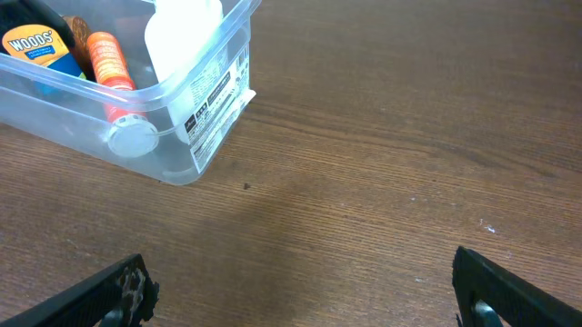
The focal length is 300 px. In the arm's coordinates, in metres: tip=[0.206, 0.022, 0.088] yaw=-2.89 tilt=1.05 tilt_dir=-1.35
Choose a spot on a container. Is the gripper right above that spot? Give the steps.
Container: at (61, 114)
Spot straight below the gripper: (279, 317)
Offset right in the image ≈ -0.141 m
Offset up in the image ≈ 0.103 m
Image right, in the arm's axes = (cos(yaw), sin(yaw)) = (cos(-2.89), sin(-2.89)) = (-0.969, -0.249)
Image up, in the arm's axes = (-sin(yaw), cos(yaw)) = (0.249, -0.969)
Move = offset right × image right + offset up × image up = -0.141 × (-0.969, -0.249) + 0.103 × (0.249, -0.969) = (0.162, -0.065) m
New position = tip + move = (0.206, 0.022) + (0.162, -0.065) = (0.368, -0.043) m
Length of the move = √(0.162² + (-0.065)²) = 0.175 m
Lined up (within 0.02 m)? 0.175 ≥ 0.02, so no
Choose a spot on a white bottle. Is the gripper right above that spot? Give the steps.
White bottle: at (186, 19)
Spot straight below the gripper: (279, 317)
Offset right in the image ≈ -0.060 m
Offset up in the image ≈ 0.137 m
Image right, in the arm's axes = (cos(yaw), sin(yaw)) = (cos(-2.89), sin(-2.89)) = (-0.969, -0.249)
Image up, in the arm's axes = (-sin(yaw), cos(yaw)) = (0.249, -0.969)
Move = offset right × image right + offset up × image up = -0.060 × (-0.969, -0.249) + 0.137 × (0.249, -0.969) = (0.092, -0.118) m
New position = tip + move = (0.206, 0.022) + (0.092, -0.118) = (0.298, -0.096) m
Length of the move = √(0.092² + (-0.118)²) = 0.150 m
Lined up (within 0.02 m)? 0.150 ≥ 0.02, so no
